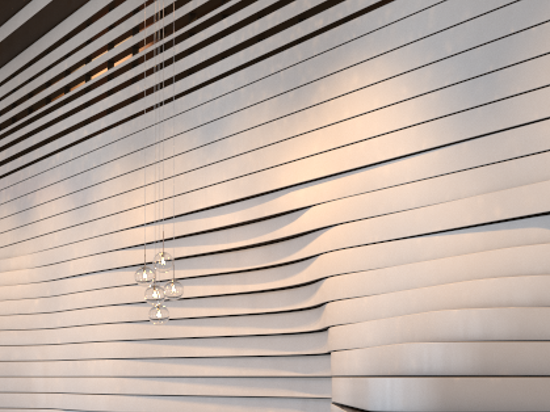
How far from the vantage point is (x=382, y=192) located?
7912mm

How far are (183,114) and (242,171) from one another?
1205 millimetres

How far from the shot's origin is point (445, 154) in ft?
24.4

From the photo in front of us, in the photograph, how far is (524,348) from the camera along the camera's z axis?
19.3 ft

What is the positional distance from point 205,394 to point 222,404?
204 mm

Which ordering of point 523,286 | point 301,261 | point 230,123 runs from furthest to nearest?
point 230,123, point 301,261, point 523,286

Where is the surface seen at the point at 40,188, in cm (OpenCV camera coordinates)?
(-270, -21, 1333)

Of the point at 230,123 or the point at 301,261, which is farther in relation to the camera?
the point at 230,123

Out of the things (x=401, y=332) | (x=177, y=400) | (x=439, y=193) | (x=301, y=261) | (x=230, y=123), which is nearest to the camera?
(x=401, y=332)

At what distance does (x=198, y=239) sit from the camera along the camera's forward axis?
10.3 m

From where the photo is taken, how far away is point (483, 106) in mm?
7157

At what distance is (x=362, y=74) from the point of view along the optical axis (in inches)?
323

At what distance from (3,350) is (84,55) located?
3453 mm

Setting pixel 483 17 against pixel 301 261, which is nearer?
pixel 483 17

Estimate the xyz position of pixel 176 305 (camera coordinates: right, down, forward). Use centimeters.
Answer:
(-92, 92, 1074)

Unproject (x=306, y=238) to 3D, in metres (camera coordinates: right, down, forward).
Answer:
(0.24, 0.25, 8.85)

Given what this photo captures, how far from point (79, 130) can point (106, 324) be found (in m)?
2.18

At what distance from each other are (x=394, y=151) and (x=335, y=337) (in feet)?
4.45

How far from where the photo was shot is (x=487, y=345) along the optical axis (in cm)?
588

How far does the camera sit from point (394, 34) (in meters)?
7.96

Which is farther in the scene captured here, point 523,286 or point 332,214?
point 332,214

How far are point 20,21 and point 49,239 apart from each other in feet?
8.13

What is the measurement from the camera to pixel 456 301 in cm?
667
